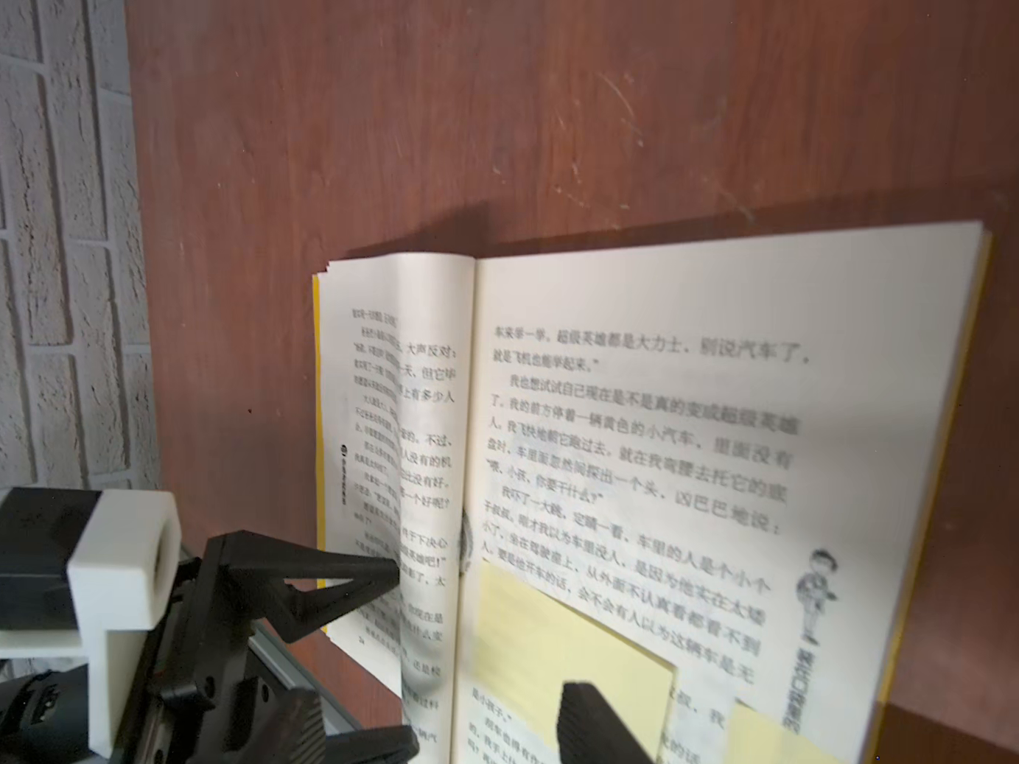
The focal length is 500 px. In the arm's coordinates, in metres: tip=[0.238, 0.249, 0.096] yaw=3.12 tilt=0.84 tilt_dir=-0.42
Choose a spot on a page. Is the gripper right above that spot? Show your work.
Page: pixel (710, 391)
Going straight down, the gripper lands at: (642, 577)
Gap right in the image ≈ 0.015 m
Gap up in the image ≈ 0.054 m
Image right, in the arm's axes = (cos(yaw), sin(yaw)) = (cos(3.12), sin(3.12)) = (-1.000, 0.022)
Image up, in the arm's axes = (-sin(yaw), cos(yaw)) = (-0.022, -1.000)
Move = gap right · image right + gap up · image up = 0.015 · (-1.000, 0.022) + 0.054 · (-0.022, -1.000) = (-0.016, -0.054) m
New position = tip + move = (0.238, 0.249) + (-0.016, -0.054) = (0.222, 0.195) m
Distance to move = √((-0.016)² + (-0.054)²) = 0.056 m
Lined up (within 0.02 m)? 0.056 ≥ 0.02, so no
